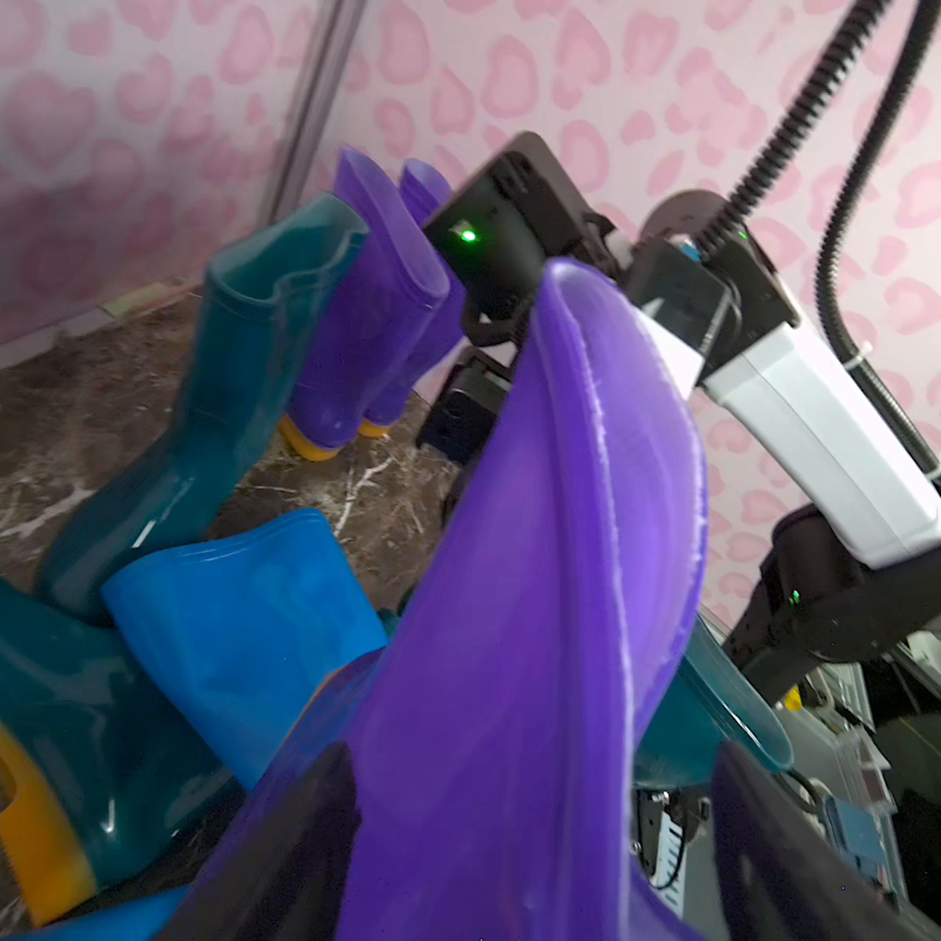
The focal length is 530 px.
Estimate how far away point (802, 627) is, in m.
0.359
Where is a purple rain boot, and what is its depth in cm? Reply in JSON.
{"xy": [387, 299], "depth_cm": 45.0}
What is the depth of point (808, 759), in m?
0.888
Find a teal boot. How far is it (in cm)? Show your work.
Pixel: (273, 279)
Opposite edges: (87, 622), (328, 194)
Size in the image = √((328 − 87)² + (622 − 194)²) = 491 px
Actual size ≈ 33.7 cm
Distance from the camera = focal length × actual size / size in the image = 530 × 33.7 / 491 = 36.4 cm
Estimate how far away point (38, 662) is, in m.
0.327
